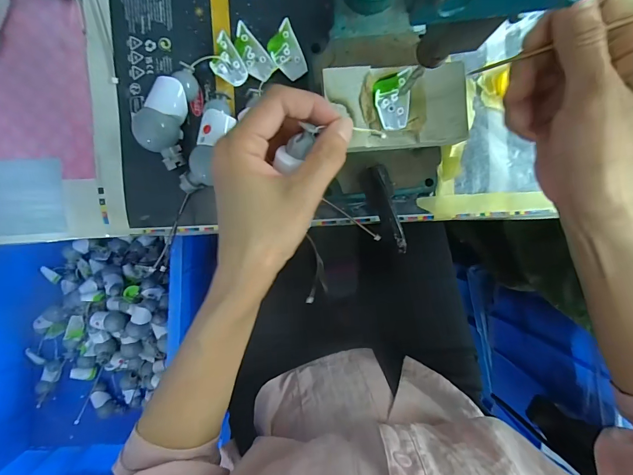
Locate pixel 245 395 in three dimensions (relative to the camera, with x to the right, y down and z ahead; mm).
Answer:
(-87, 197, 409)

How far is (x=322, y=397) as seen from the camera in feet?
1.25

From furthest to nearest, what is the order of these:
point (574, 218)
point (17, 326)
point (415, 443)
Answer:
1. point (17, 326)
2. point (415, 443)
3. point (574, 218)

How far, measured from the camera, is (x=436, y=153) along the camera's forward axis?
0.966 ft

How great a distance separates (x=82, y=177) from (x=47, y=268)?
0.51 meters

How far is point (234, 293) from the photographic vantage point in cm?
20.5

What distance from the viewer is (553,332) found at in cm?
55.9

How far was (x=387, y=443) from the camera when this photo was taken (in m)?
0.24

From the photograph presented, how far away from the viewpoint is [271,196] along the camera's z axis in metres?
0.19

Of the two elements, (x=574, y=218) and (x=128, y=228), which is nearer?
(x=574, y=218)

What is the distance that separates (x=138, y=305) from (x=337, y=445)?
47.6 cm

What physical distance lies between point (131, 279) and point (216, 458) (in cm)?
41.6

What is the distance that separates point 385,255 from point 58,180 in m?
0.40

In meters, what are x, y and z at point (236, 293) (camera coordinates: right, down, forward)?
(-0.049, 0.035, 0.204)

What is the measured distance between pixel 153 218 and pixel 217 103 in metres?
0.12

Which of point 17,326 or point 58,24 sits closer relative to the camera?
point 58,24

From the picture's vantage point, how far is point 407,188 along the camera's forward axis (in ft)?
0.99

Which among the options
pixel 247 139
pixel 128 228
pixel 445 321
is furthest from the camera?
pixel 445 321

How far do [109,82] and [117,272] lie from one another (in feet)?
1.42

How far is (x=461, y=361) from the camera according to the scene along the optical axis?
0.48 metres

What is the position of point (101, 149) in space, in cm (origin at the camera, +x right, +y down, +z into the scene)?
(-19.9, -8.2, 30.6)

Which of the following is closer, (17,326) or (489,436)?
(489,436)

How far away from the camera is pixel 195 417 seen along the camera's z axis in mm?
280
